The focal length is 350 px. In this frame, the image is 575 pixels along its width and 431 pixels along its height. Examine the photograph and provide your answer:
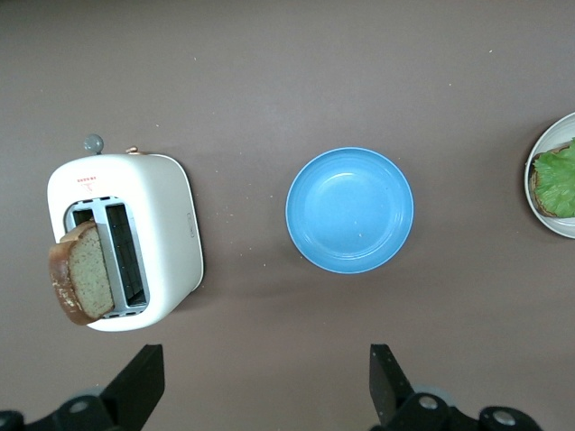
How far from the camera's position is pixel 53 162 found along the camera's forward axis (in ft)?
1.90

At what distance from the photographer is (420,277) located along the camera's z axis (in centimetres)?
57.7

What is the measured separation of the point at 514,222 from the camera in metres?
0.56

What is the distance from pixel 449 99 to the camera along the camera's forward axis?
53.9 centimetres

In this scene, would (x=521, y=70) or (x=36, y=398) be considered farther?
(x=36, y=398)

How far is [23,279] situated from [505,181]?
2.725ft

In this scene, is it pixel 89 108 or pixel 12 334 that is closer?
pixel 89 108

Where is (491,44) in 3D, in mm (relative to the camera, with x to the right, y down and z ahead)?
(309, -259, 526)

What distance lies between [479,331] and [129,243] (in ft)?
1.88

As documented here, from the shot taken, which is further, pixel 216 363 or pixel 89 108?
pixel 216 363

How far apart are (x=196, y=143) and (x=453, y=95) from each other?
411 mm

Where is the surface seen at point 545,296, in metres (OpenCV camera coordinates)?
(0.429, 0.134, 0.572)

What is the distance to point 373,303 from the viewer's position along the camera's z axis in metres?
0.59

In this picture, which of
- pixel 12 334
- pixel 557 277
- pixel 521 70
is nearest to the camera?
pixel 521 70

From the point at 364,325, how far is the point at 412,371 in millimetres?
119

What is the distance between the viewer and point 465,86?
1.757ft

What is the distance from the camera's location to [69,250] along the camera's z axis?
369 millimetres

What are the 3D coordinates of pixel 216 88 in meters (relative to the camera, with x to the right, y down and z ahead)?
(-0.112, -0.199, 0.552)

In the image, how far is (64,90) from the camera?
0.56 meters

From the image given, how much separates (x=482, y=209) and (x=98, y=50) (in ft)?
2.17

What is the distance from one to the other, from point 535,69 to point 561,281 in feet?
1.12

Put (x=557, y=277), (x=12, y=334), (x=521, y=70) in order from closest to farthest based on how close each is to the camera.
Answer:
(x=521, y=70) < (x=557, y=277) < (x=12, y=334)

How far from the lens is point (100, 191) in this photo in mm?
416
